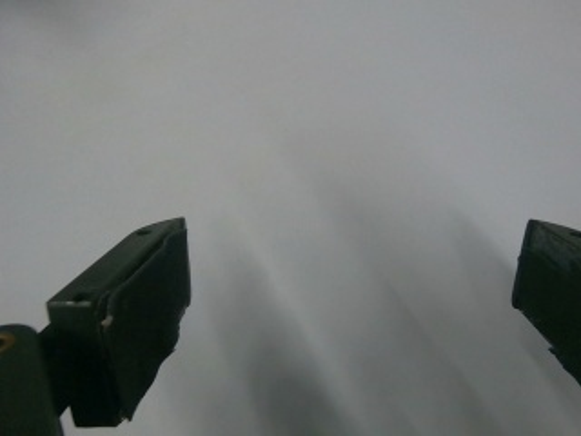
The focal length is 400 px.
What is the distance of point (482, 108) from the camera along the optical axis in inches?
6.24

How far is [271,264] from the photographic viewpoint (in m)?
0.138

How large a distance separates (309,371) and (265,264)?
0.126 ft

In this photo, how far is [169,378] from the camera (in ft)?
0.397

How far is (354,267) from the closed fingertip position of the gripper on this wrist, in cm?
2.7

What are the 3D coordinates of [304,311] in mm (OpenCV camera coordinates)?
(5, 31, 129)

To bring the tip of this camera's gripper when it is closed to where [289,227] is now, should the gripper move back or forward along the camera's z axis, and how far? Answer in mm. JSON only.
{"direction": "forward", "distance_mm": 33}

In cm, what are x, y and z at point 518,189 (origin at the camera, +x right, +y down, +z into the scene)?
(8.4, -1.0, 14.1)

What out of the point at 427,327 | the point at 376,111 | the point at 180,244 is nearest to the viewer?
the point at 180,244

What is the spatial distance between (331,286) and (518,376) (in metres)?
0.063

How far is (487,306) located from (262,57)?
149mm

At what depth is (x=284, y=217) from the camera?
0.482 feet

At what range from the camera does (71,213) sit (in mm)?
153

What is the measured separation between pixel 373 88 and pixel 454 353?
109 mm

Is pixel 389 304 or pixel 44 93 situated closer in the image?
pixel 389 304

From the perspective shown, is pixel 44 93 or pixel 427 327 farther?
pixel 44 93

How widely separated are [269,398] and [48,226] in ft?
0.339

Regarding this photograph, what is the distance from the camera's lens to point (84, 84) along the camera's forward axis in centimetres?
18.9

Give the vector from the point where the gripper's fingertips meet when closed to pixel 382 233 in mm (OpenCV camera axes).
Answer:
(18, -1, 29)

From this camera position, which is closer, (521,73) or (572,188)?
(572,188)

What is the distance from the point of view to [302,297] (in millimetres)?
132

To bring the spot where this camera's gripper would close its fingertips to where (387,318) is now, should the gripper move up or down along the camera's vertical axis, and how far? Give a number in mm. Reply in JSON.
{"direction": "down", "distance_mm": 26}

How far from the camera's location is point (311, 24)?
0.673 ft

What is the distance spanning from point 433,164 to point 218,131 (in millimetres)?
89

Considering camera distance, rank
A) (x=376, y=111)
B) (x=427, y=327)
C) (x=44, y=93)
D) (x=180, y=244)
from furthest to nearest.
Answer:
(x=44, y=93)
(x=376, y=111)
(x=427, y=327)
(x=180, y=244)

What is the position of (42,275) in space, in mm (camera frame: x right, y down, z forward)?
(-85, 20, 140)

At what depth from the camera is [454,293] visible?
5.06 inches
